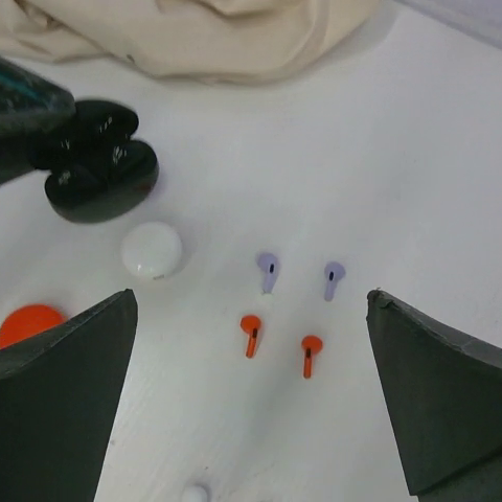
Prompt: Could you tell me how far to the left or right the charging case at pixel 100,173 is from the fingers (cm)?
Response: left 6.1 cm

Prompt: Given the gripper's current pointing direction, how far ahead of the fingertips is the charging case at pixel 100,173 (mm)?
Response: 48 mm

